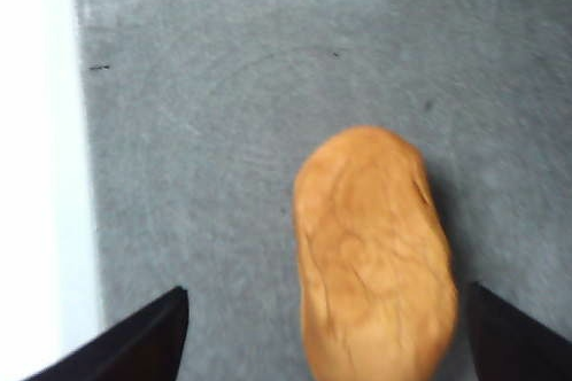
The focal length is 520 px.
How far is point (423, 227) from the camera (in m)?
0.159
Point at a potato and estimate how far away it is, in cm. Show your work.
Position in the image: (379, 294)
Edge pixels: (298, 276), (450, 265)
Size in pixels = √((450 - 298)² + (276 - 265)²) = 152 px
Physical size ≈ 4.6 cm
Depth = focal length × physical size / size in pixels = 520 × 4.6 / 152 = 15.7 cm
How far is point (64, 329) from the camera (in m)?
0.202
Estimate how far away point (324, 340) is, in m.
0.152
